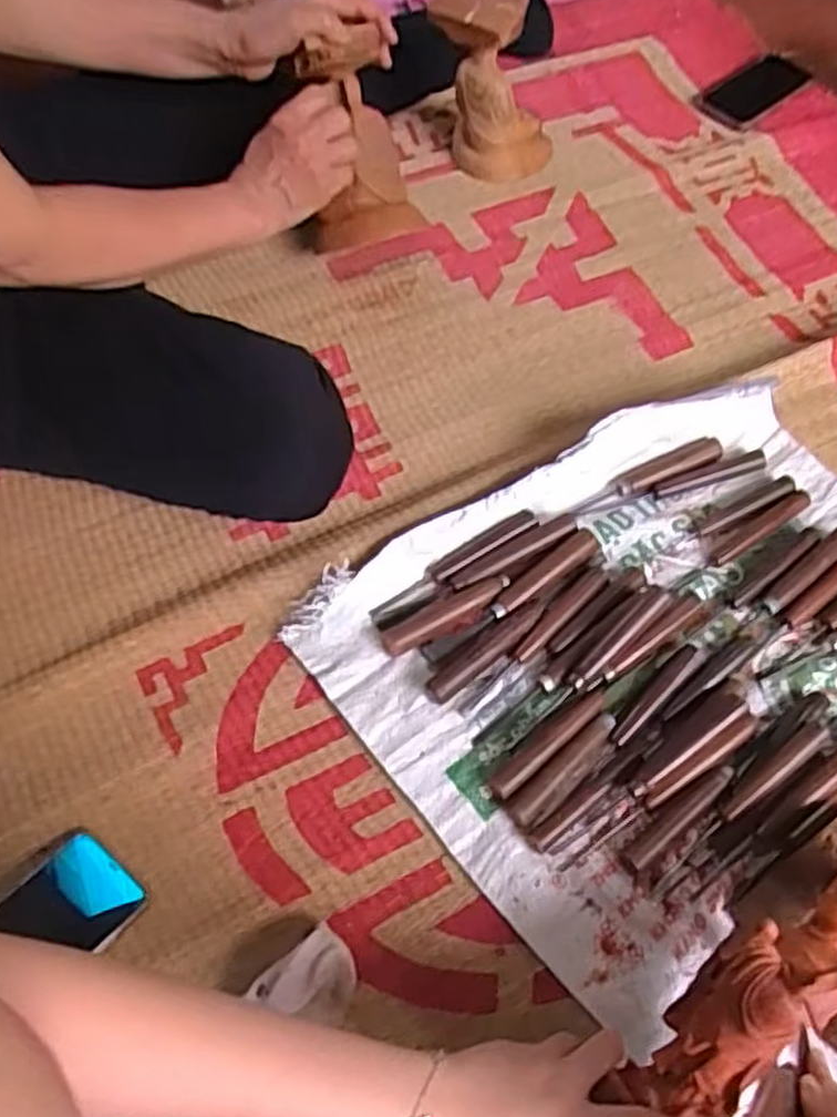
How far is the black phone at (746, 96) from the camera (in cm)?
104.3
